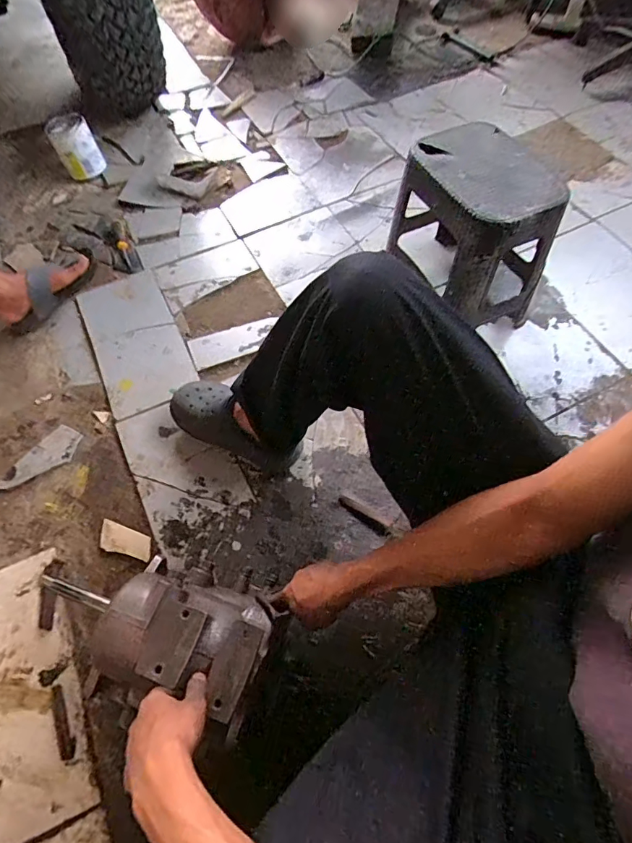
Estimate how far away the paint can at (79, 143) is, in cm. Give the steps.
Edge pixels: (59, 115), (92, 180)
True size ≈ 20.5 cm
Apparent size = √((92 − 59)² + (180 − 115)²) = 73 px
Focal length ≈ 460 px
Distance = focal length × true size ÷ apparent size = 460 × 20.5 ÷ 73 = 129.2 cm
